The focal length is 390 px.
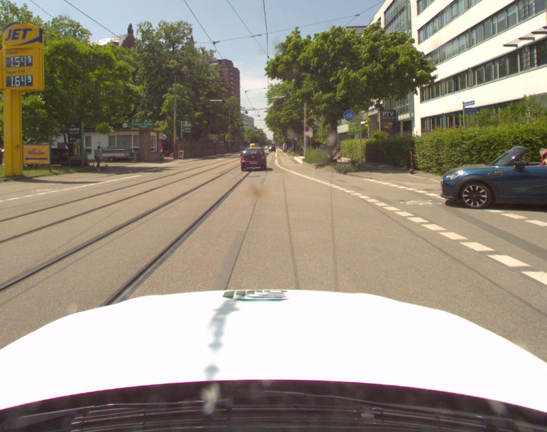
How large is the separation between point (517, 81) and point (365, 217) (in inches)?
900

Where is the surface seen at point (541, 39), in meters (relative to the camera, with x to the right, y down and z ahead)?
(15.35, -10.06, 22.15)

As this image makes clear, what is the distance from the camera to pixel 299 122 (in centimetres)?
5780

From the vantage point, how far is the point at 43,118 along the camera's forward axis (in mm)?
23902

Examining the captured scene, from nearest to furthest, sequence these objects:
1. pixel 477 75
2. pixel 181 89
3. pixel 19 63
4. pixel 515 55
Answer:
pixel 19 63
pixel 515 55
pixel 477 75
pixel 181 89

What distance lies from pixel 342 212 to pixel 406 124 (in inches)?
1742

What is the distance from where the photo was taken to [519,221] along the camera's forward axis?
7779mm

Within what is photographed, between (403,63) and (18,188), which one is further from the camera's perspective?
(403,63)

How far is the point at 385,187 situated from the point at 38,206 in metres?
11.1

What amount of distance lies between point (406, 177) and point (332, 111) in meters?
6.01

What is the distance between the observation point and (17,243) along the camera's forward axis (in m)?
6.45

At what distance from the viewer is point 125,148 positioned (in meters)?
38.4

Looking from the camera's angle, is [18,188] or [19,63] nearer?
[18,188]

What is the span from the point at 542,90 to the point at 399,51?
8.79 meters

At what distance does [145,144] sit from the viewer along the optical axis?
40.2 m

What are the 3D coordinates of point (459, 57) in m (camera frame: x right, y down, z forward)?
(15.41, -12.98, 31.86)

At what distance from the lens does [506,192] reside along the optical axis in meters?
8.94

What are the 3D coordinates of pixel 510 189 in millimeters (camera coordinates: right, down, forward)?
(5079, -624, 8892)

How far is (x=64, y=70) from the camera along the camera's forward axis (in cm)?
2638

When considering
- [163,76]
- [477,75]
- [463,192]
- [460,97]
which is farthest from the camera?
[163,76]

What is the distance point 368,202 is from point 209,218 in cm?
427

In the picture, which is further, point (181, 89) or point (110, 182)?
point (181, 89)

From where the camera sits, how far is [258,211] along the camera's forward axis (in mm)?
9431
